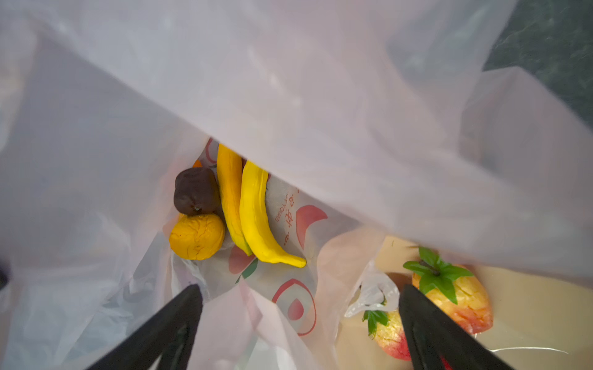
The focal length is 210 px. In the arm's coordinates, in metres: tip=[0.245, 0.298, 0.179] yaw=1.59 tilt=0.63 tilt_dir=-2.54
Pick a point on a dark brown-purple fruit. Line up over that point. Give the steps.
Dark brown-purple fruit: at (196, 198)
Spot straight below the gripper: (339, 243)
Error right in the picture ≈ -0.182 m
Error up in the picture ≈ 0.036 m
Picture right, in the arm's axes = (cos(yaw), sin(yaw)) = (cos(1.59), sin(1.59)) = (-0.019, 1.000)
Picture up, in the arm's axes = (-sin(yaw), cos(yaw)) = (-1.000, -0.019)
Move = error right * picture right + error up * picture up = -0.182 * (-0.019, 1.000) + 0.036 * (-1.000, -0.019) = (-0.033, -0.183) m
New position = tip + move = (0.245, 0.298) + (-0.033, -0.183) = (0.212, 0.115) m
Distance to move = sqrt((-0.033)^2 + (-0.183)^2) = 0.186 m
Lined up already (within 0.02 m)? 0.186 >= 0.02, so no
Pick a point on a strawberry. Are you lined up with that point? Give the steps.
Strawberry: at (449, 285)
Spot straight below the gripper: (339, 243)
Error right in the picture ≈ 0.086 m
Error up in the picture ≈ -0.026 m
Picture right, in the arm's axes = (cos(yaw), sin(yaw)) = (cos(1.59), sin(1.59)) = (-0.019, 1.000)
Picture up, in the arm's axes = (-sin(yaw), cos(yaw)) = (-1.000, -0.019)
Move = error right * picture right + error up * picture up = 0.086 * (-0.019, 1.000) + (-0.026) * (-1.000, -0.019) = (0.024, 0.086) m
New position = tip + move = (0.245, 0.298) + (0.024, 0.086) = (0.269, 0.384) m
Distance to move = sqrt(0.024^2 + 0.086^2) = 0.089 m
Lined up (within 0.02 m)? 0.089 >= 0.02, so no
